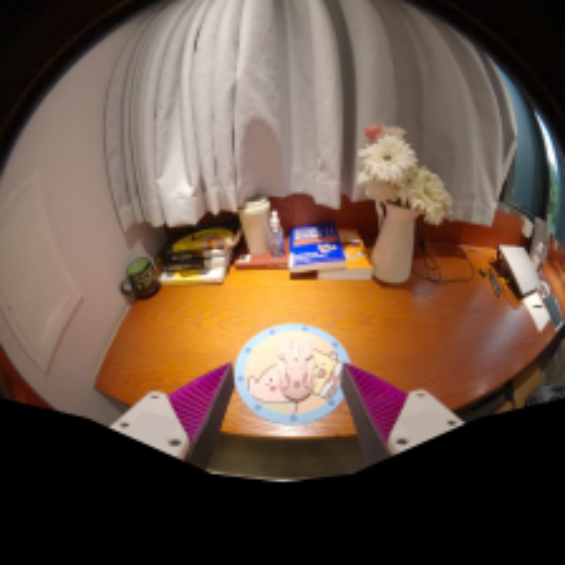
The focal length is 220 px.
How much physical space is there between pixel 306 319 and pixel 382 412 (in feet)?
1.30

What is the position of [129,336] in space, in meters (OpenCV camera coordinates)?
(-0.403, 0.144, 0.464)

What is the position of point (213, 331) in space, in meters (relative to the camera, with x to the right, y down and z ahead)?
(-0.158, 0.112, 0.473)

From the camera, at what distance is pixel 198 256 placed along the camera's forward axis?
602 millimetres

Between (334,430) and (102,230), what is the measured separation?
692 millimetres

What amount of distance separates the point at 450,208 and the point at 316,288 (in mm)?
388

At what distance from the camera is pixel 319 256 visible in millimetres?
566

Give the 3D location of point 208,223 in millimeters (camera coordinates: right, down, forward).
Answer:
(-253, -198, 699)

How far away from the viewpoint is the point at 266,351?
16.67 inches

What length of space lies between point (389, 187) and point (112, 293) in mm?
735

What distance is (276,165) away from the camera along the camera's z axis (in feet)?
1.69

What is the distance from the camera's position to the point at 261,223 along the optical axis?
575mm

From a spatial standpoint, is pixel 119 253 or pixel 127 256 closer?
pixel 119 253

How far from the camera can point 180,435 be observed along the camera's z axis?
0.220 feet

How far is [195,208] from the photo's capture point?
1.488ft

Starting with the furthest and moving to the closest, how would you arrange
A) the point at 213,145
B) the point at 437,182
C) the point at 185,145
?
the point at 213,145, the point at 185,145, the point at 437,182

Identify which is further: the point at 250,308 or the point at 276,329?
the point at 250,308

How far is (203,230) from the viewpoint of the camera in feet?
2.19

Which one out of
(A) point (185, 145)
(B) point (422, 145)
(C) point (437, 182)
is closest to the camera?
(C) point (437, 182)

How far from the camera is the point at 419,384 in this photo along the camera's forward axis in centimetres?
32.8

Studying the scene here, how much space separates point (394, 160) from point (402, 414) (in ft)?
1.35

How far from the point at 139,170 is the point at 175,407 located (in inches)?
22.56

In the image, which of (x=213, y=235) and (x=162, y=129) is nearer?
(x=162, y=129)
